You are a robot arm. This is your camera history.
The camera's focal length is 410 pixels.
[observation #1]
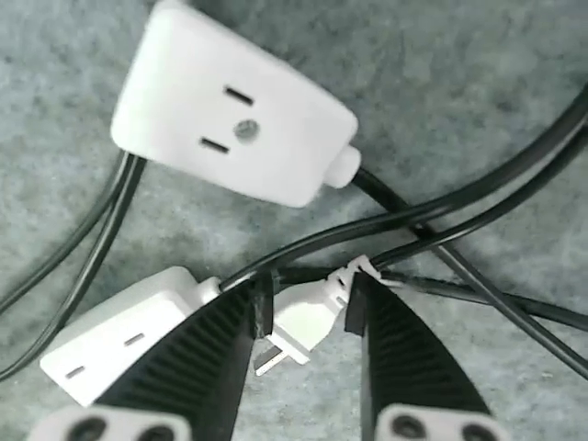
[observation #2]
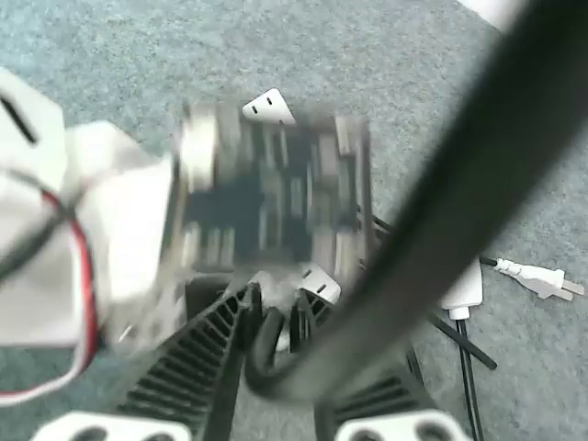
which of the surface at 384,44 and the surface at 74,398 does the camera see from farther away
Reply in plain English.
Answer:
Between the surface at 384,44 and the surface at 74,398, the one lying at greater depth is the surface at 384,44.
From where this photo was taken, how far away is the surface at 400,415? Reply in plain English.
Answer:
The distance between the lens and the surface at 400,415 is 7.7 cm.
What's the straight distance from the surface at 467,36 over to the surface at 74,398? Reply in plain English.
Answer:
Measured in 3D, the distance from the surface at 467,36 to the surface at 74,398 is 40.9 cm.
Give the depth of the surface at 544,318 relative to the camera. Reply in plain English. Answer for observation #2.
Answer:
The picture puts the surface at 544,318 at a depth of 27.1 cm.
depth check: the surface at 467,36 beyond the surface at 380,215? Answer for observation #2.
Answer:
Yes
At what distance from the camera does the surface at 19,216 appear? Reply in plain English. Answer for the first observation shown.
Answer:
The camera depth at the surface at 19,216 is 12.2 cm.
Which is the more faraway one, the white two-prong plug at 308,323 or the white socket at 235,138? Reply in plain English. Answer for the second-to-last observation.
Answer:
Depth comparison of the white two-prong plug at 308,323 and the white socket at 235,138: the farther is the white two-prong plug.
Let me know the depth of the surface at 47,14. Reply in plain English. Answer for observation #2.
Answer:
The picture puts the surface at 47,14 at a depth of 31.2 cm.
